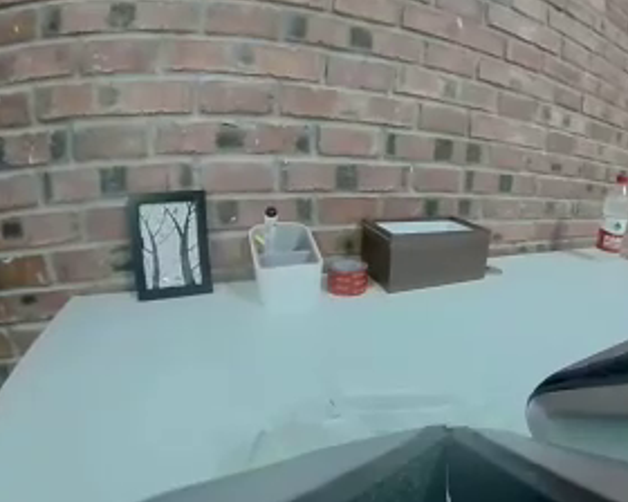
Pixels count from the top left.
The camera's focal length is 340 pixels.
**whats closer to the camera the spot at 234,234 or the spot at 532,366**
The spot at 532,366

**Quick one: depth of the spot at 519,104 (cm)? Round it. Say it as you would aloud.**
Sixty centimetres

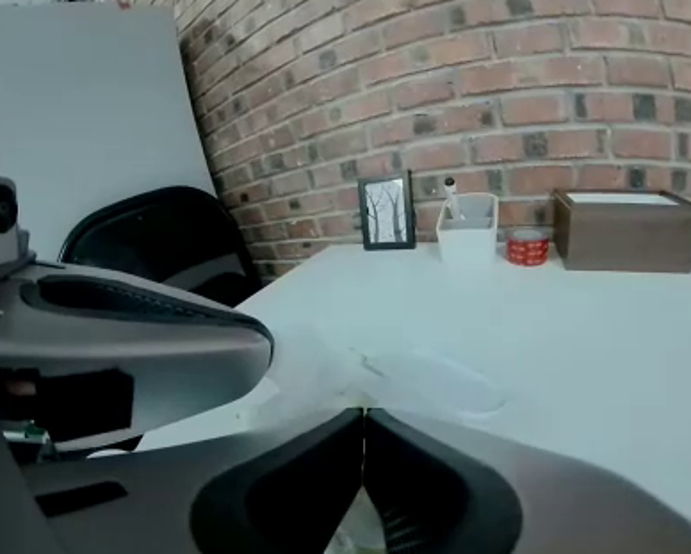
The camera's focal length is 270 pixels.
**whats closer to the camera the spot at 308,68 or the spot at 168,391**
The spot at 168,391

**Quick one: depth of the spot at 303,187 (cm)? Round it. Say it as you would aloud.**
Sixty-three centimetres

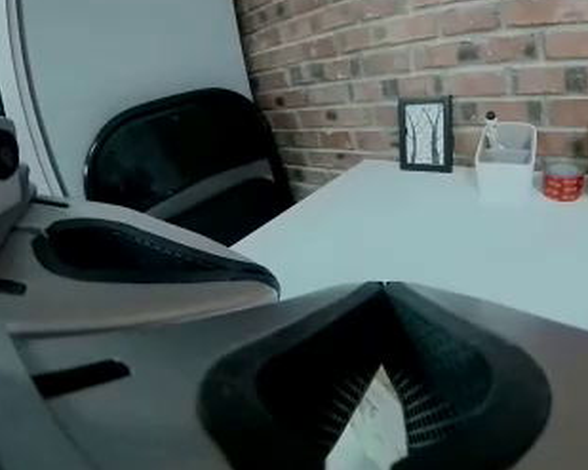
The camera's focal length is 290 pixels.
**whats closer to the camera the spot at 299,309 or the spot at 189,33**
The spot at 299,309

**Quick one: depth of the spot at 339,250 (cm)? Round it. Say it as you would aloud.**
Forty centimetres

